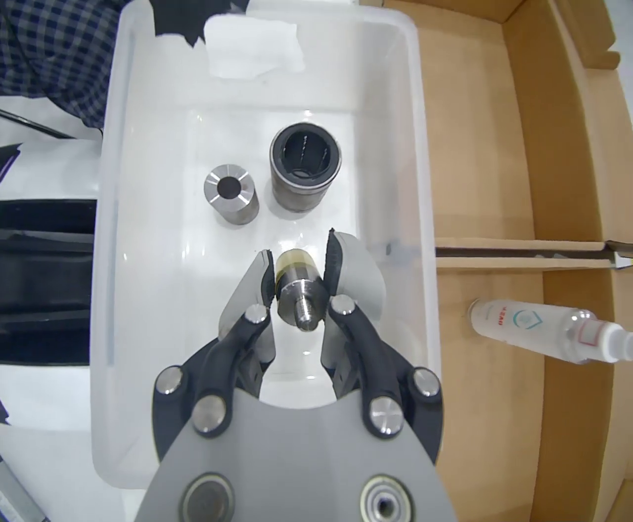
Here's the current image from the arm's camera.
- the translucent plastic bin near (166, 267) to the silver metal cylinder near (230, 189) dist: 0.099 meters.
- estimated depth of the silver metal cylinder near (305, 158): 0.197 meters.
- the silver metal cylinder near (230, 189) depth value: 0.183 meters.
